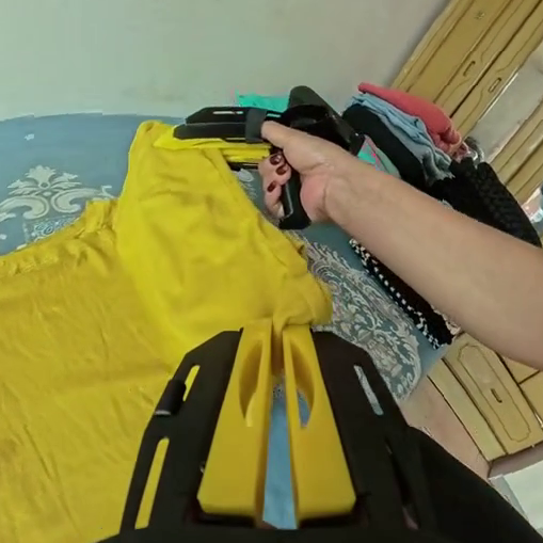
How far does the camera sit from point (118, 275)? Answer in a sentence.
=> Along the camera's viewing axis, point (118, 275) is 56.3cm out.
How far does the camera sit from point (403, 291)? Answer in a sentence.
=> Along the camera's viewing axis, point (403, 291) is 95.9cm out.
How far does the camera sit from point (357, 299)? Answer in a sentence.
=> Along the camera's viewing axis, point (357, 299) is 88.1cm out.
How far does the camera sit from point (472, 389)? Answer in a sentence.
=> Along the camera's viewing axis, point (472, 389) is 186.7cm out.
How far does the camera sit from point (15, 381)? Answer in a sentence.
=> Along the camera's viewing axis, point (15, 381) is 33.7cm out.
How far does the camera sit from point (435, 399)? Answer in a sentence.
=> Along the camera's viewing axis, point (435, 399) is 196.6cm out.
